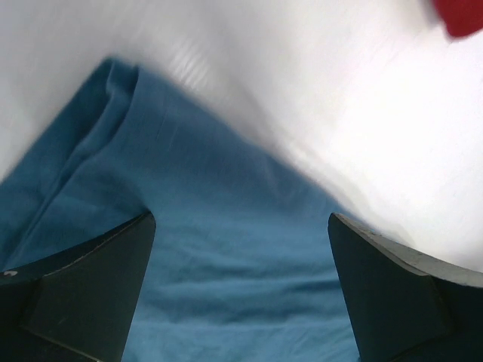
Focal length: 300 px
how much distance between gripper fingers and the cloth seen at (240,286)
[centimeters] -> 9.1 cm
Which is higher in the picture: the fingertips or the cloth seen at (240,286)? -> the fingertips
